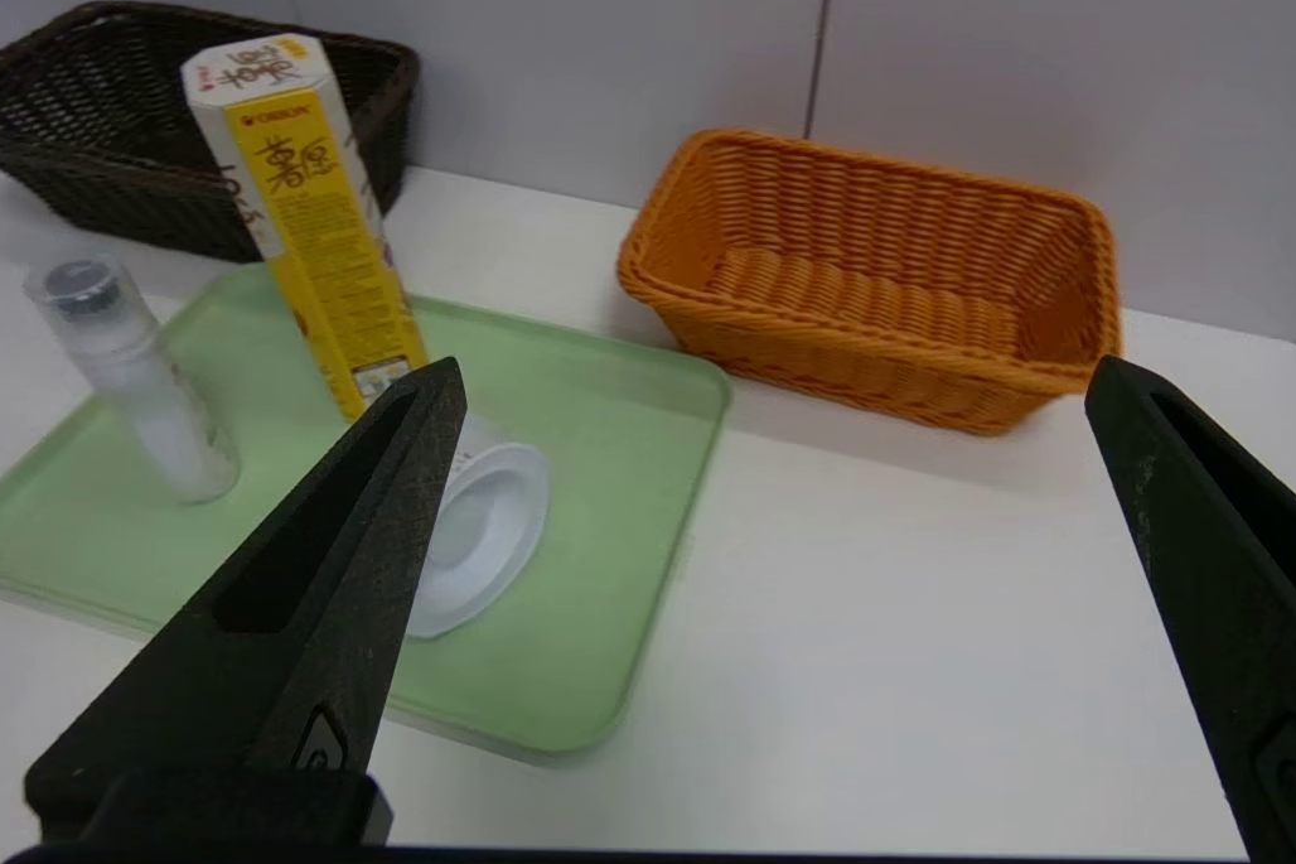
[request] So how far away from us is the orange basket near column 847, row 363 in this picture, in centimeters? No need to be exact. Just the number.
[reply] 49
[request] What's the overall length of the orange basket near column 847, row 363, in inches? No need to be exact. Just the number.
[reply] 11
